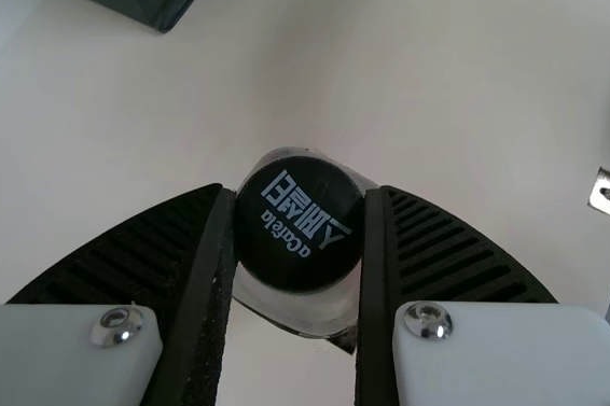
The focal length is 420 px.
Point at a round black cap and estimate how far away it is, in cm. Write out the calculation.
Position in the image: (300, 207)
Edge pixels: (298, 156), (298, 292)
Size in pixels = 292 - 156 = 136 px
Real size ~ 3.8 cm
Depth = focal length * real size / size in pixels = 420 * 3.8 / 136 = 11.7 cm
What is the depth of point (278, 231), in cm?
11.7
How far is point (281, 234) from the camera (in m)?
0.116
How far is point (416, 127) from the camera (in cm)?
38.1
